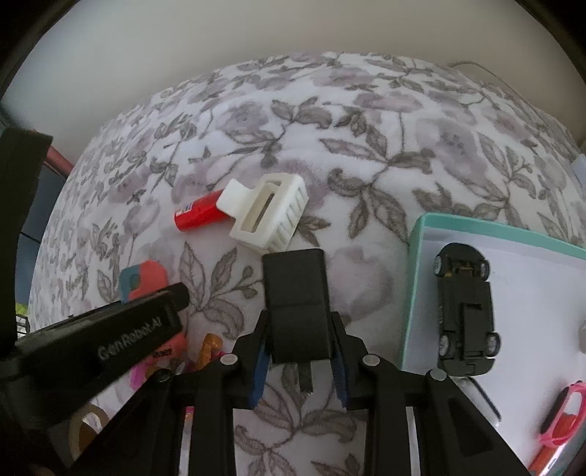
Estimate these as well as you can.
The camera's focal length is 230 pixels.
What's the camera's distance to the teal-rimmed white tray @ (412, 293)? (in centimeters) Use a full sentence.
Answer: The range from the camera to the teal-rimmed white tray @ (412, 293) is 9.8 cm.
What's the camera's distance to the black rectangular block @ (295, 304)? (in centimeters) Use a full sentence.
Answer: The range from the camera to the black rectangular block @ (295, 304) is 9.3 cm.
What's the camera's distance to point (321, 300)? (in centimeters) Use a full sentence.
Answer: The range from the camera to point (321, 300) is 9.6 cm.
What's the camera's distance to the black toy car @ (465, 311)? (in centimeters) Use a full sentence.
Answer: The range from the camera to the black toy car @ (465, 311) is 8.6 cm.
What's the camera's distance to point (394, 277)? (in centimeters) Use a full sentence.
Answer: The range from the camera to point (394, 277) is 12.9 cm.
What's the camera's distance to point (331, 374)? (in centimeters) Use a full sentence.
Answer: The range from the camera to point (331, 374) is 12.0 cm.
